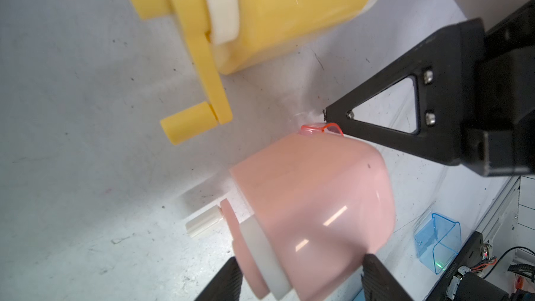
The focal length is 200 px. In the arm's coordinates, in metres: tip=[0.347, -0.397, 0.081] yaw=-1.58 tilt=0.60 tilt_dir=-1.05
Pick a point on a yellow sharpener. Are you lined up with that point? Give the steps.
Yellow sharpener: at (261, 11)
Where the gripper would land, going straight down: (290, 262)
Error right in the picture ~ -0.018 m
Error up in the picture ~ 0.093 m
Picture right, in the arm's axes = (cos(yaw), sin(yaw)) = (cos(-1.58), sin(-1.58)) = (-0.009, -1.000)
Picture up, in the arm's axes = (-sin(yaw), cos(yaw)) = (1.000, -0.009)
Move = error right * picture right + error up * picture up = -0.018 * (-0.009, -1.000) + 0.093 * (1.000, -0.009) = (0.093, 0.017) m
Target = tip + move = (0.347, -0.397) + (0.093, 0.017) = (0.440, -0.380) m
Length of the move = sqrt(0.093**2 + 0.017**2) = 0.095 m
Lined up (within 0.02 m)? 0.095 >= 0.02, so no
